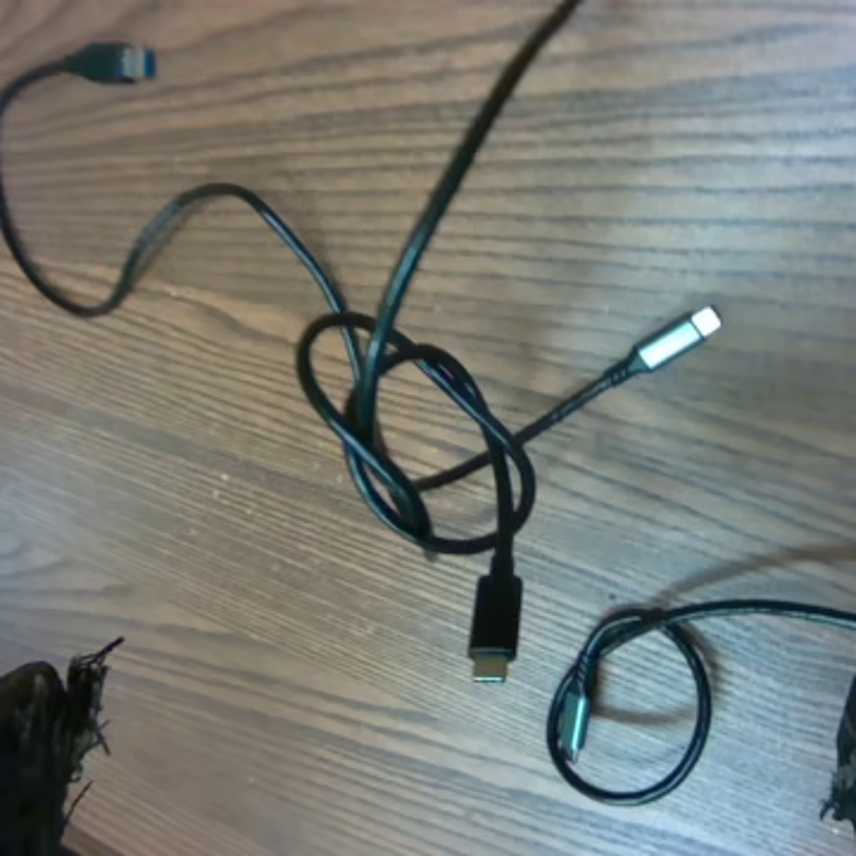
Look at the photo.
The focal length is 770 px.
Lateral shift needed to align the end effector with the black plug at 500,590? It's 8 mm right.
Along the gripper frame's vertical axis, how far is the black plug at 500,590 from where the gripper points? Move the gripper 50 mm down.
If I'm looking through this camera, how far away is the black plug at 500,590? I'd say 197 mm.
